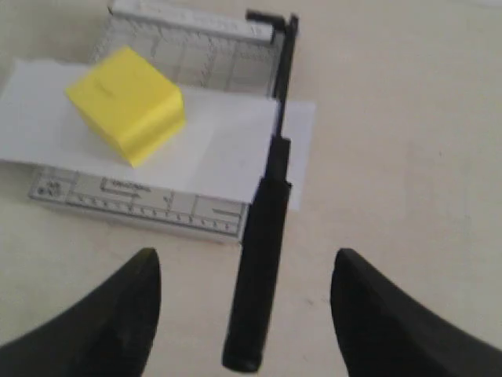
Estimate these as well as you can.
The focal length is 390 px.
Would the gripper need to travel left to come in line with the cube seen at (124, 98), which stays still?
(A) Yes
(B) No
-> (A) Yes
So, are my fingers currently right of the paper seen at (216, 157)?
(A) No
(B) Yes
-> (B) Yes
To get the cube seen at (124, 98) onto the paper seen at (216, 157), is the required image direction down or up?
(A) down
(B) up
-> (A) down
Would a 8.4cm forward shift leave the gripper's fingertips short of the cube seen at (124, 98)?
(A) No
(B) Yes
-> (B) Yes
